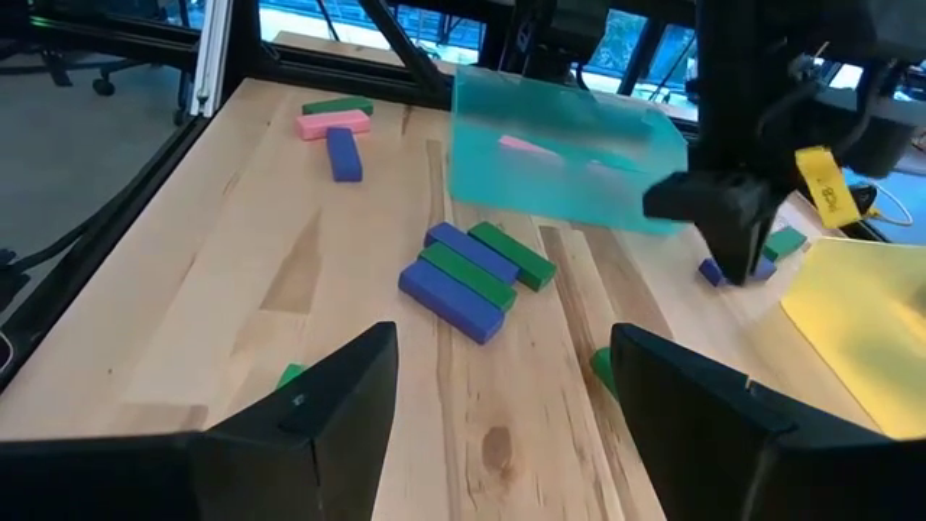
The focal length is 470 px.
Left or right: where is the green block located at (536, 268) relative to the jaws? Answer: right
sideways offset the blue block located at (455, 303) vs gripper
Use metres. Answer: left 0.022
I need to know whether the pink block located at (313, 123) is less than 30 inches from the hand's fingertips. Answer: Yes.
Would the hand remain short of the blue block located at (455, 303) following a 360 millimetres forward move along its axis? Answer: No.
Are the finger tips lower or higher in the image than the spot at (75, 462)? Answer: Higher.
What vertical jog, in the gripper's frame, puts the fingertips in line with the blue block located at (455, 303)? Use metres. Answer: down 0.083
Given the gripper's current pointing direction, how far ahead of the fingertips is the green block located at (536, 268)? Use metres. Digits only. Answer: 0.246
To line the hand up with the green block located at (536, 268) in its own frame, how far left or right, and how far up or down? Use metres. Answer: right 0.039 and down 0.079
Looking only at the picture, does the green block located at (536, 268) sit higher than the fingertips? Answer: Yes.
